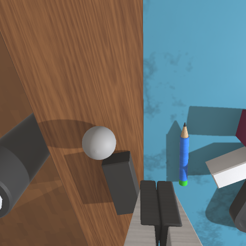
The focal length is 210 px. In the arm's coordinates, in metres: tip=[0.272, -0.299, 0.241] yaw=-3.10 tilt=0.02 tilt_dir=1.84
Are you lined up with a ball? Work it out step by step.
Ball: at (99, 142)
Going straight down, the gripper lands at: (144, 96)
Offset right in the image: about -0.049 m
Offset up in the image: about -0.042 m
Image right, in the arm's axes = (cos(yaw), sin(yaw)) = (cos(-3.10), sin(-3.10)) = (-0.999, -0.042)
Image up, in the arm's axes = (-sin(yaw), cos(yaw)) = (0.042, -0.999)
Move = offset right * image right + offset up * image up = -0.049 * (-0.999, -0.042) + (-0.042) * (0.042, -0.999) = (0.047, 0.044) m
New position = tip + move = (0.272, -0.299) + (0.047, 0.044) = (0.319, -0.255) m
Distance to move = sqrt(0.047^2 + 0.044^2) = 0.064 m
Lined up (within 0.02 m)? 0.064 >= 0.02, so no
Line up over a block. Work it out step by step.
Block: at (121, 181)
Going straight down, the gripper lands at: (144, 96)
Offset right in the image: about -0.025 m
Offset up in the image: about -0.103 m
Image right, in the arm's axes = (cos(yaw), sin(yaw)) = (cos(-3.10), sin(-3.10)) = (-0.999, -0.042)
Image up, in the arm's axes = (-sin(yaw), cos(yaw)) = (0.042, -0.999)
Move = offset right * image right + offset up * image up = -0.025 * (-0.999, -0.042) + (-0.103) * (0.042, -0.999) = (0.021, 0.104) m
New position = tip + move = (0.272, -0.299) + (0.021, 0.104) = (0.293, -0.195) m
Distance to move = sqrt(0.021^2 + 0.104^2) = 0.106 m
Lined up to begin with (within 0.02 m)? 0.106 >= 0.02, so no
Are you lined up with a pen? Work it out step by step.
Pen: at (183, 156)
Going straight down, the gripper lands at: (144, 96)
Offset right in the image: about 0.051 m
Offset up in the image: about -0.073 m
Image right, in the arm's axes = (cos(yaw), sin(yaw)) = (cos(-3.10), sin(-3.10)) = (-0.999, -0.042)
Image up, in the arm's axes = (-sin(yaw), cos(yaw)) = (0.042, -0.999)
Move = offset right * image right + offset up * image up = 0.051 * (-0.999, -0.042) + (-0.073) * (0.042, -0.999) = (-0.054, 0.071) m
New position = tip + move = (0.272, -0.299) + (-0.054, 0.071) = (0.218, -0.228) m
Distance to move = sqrt((-0.054)^2 + 0.071^2) = 0.089 m
Lined up (within 0.02 m)? 0.089 >= 0.02, so no
